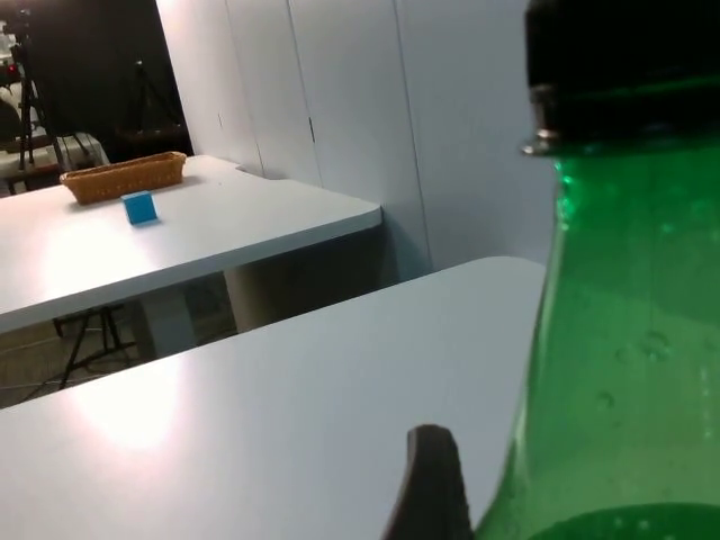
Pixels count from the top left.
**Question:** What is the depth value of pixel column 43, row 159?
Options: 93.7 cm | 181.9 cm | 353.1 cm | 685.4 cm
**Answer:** 353.1 cm

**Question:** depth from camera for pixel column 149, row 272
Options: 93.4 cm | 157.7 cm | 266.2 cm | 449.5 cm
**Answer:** 93.4 cm

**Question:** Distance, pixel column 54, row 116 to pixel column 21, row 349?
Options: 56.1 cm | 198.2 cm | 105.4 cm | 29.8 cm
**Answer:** 198.2 cm

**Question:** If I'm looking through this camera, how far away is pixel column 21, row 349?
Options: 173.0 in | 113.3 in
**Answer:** 113.3 in

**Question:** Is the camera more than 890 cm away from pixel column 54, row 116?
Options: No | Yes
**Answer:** No

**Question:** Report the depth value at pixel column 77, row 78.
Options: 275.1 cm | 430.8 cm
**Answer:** 430.8 cm

